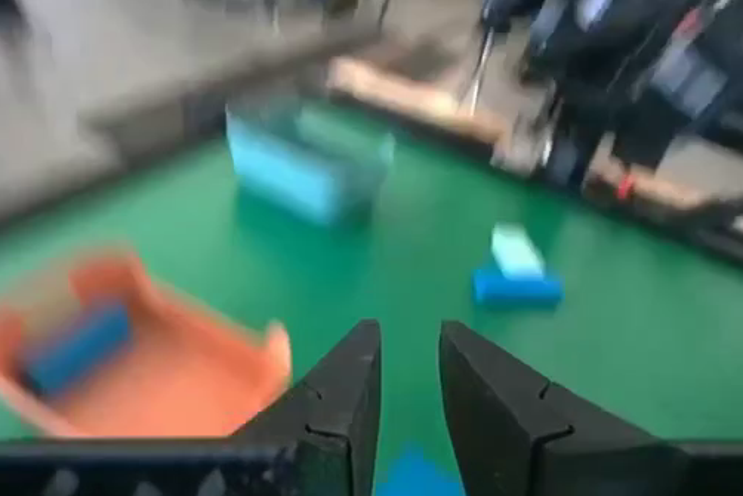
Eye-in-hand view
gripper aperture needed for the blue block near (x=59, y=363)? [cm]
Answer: Roughly 2.5 cm
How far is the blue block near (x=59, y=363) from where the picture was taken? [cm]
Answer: Roughly 26.5 cm
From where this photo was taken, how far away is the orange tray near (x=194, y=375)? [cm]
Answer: Roughly 30.1 cm
